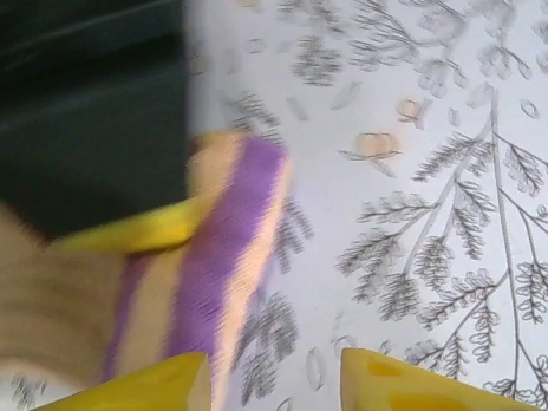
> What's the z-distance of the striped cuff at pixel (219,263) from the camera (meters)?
About 0.123 meters from the camera.
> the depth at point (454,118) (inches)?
Somewhere near 6.5 inches.
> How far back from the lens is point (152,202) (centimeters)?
Point (152,202) sits about 10.3 centimeters away.
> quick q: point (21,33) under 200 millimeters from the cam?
Yes.
